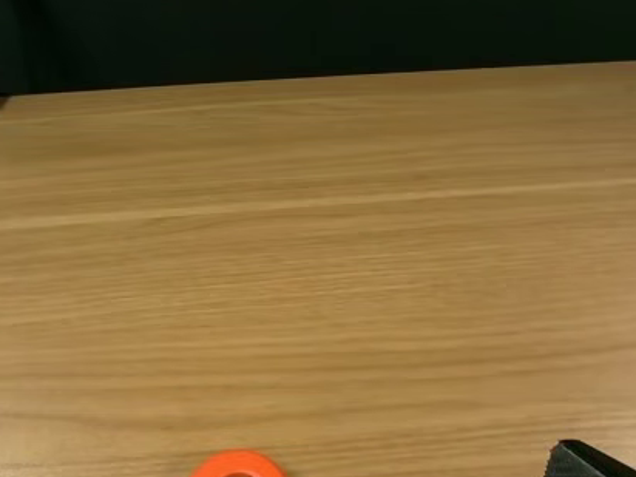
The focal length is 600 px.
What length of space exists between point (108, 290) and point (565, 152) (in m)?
0.360

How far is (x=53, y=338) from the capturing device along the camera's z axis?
0.306 m

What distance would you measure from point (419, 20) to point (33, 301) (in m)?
0.518

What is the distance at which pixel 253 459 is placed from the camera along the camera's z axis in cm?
23.1

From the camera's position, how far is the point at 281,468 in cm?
25.1

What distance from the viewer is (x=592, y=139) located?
0.507m

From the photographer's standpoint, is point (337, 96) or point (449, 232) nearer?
point (449, 232)

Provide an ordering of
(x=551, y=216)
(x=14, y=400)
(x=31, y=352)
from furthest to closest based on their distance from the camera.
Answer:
1. (x=551, y=216)
2. (x=31, y=352)
3. (x=14, y=400)

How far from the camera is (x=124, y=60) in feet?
2.189

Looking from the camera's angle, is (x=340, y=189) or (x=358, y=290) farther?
(x=340, y=189)

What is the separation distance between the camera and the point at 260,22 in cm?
65.9

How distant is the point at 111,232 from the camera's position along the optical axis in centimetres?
38.5

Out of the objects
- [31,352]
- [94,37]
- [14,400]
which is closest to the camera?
[14,400]

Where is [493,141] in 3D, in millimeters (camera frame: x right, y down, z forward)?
(139, -78, 502)

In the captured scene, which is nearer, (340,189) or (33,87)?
(340,189)

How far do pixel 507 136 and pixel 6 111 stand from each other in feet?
1.464

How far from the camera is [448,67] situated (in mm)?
705

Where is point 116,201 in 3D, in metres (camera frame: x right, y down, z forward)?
(-0.143, -0.027, 0.415)

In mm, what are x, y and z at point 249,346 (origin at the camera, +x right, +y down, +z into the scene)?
(-36, 56, 308)

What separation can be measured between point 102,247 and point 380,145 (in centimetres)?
23.5

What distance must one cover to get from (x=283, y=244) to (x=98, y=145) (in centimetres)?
20.8

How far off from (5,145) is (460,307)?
1.273 ft

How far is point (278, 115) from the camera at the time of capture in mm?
536
